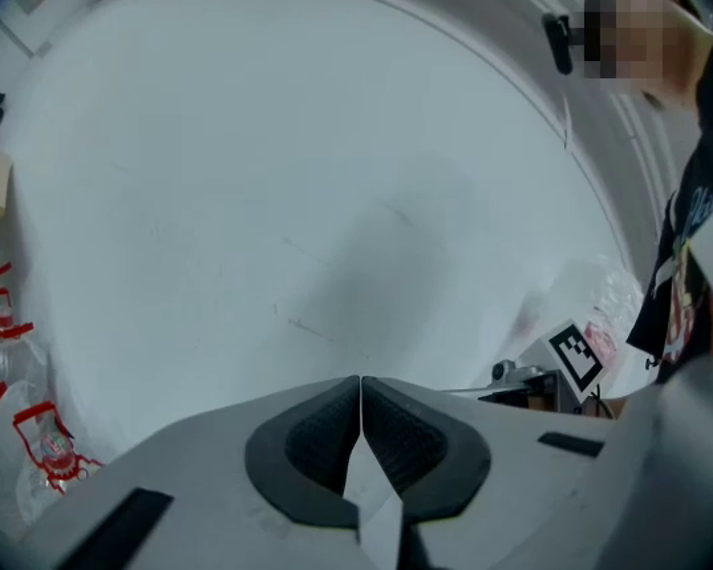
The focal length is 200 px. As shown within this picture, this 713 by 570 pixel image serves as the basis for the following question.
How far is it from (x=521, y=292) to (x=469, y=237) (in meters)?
0.247

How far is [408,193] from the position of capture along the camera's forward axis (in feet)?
1.396

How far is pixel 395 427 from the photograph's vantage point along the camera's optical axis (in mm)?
79

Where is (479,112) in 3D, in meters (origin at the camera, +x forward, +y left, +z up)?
(0.487, -0.420, 0.582)

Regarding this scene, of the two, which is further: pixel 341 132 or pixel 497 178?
pixel 497 178

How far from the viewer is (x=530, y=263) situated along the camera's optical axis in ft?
1.652

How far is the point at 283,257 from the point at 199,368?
0.291 meters

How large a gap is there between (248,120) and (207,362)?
53.4cm

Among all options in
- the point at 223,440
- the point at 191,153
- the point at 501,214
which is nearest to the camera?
the point at 223,440

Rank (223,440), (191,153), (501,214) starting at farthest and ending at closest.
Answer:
(501,214) → (191,153) → (223,440)

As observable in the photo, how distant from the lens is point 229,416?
60mm

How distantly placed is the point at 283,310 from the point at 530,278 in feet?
2.252

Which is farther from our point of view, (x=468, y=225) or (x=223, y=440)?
(x=468, y=225)

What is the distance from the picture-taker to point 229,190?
0.343 m

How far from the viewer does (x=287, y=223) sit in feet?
1.224

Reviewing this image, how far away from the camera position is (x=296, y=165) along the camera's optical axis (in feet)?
1.227

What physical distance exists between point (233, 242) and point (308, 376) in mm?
306

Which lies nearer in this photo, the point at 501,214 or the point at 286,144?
the point at 286,144

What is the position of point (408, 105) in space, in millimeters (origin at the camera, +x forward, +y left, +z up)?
(431, -144, 492)

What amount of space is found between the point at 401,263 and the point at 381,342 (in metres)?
0.171

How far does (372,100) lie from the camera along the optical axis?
1.341 feet

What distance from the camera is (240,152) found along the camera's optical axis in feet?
1.128

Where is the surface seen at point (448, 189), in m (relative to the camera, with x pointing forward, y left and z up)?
(0.447, -0.229, 0.238)
